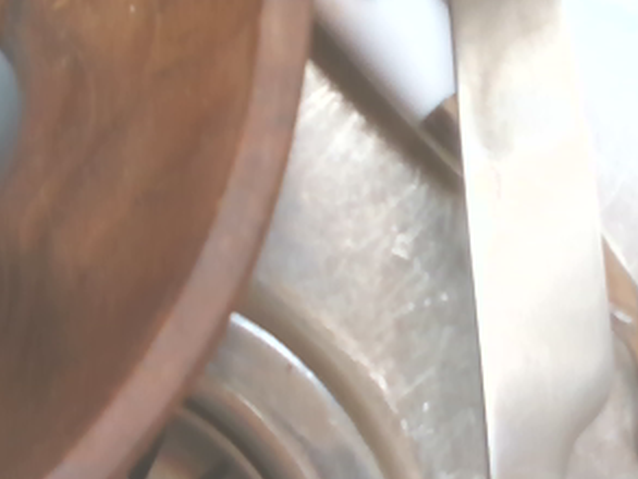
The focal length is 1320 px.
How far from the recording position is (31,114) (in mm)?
182

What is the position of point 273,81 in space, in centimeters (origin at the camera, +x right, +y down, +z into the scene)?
(-0.5, -1.7, 14.4)

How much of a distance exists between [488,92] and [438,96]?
12 mm

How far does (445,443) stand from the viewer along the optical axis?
0.194 m

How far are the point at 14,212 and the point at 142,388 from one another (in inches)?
2.01

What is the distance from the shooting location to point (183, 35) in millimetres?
169

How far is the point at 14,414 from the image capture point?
0.164 meters

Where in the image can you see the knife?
(519, 240)

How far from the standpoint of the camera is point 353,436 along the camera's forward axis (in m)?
0.194

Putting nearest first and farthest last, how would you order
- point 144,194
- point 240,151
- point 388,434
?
1. point 240,151
2. point 144,194
3. point 388,434

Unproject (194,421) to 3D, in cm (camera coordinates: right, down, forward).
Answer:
(-1.9, 2.7, 19.7)

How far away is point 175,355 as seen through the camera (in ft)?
0.456

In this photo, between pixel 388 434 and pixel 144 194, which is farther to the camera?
pixel 388 434

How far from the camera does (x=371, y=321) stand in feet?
0.641

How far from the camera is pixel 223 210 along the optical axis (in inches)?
5.59

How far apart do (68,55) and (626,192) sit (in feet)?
0.274

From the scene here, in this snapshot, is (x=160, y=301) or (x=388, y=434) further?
(x=388, y=434)
